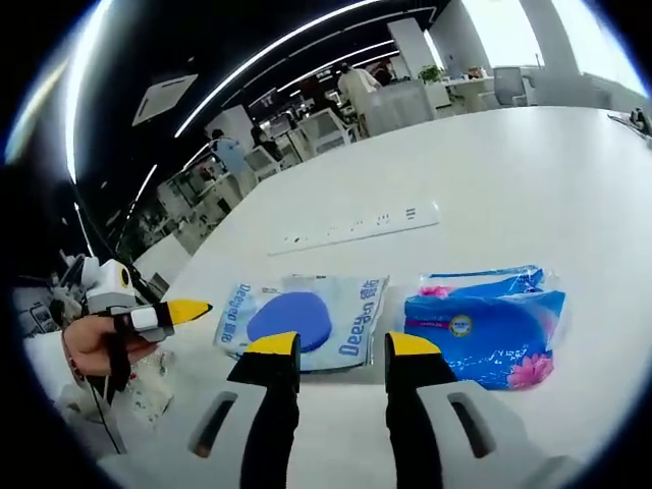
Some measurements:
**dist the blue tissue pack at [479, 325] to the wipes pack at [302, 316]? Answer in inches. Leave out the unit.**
7

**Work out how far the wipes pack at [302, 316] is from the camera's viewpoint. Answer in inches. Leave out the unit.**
8

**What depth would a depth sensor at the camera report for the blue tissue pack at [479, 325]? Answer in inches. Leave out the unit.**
5

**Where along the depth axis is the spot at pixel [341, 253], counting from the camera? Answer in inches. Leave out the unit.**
12

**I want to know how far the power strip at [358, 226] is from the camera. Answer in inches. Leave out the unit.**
13

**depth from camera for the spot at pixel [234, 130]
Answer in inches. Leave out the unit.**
179

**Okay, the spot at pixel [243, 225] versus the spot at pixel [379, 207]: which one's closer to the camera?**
spot at pixel [379, 207]

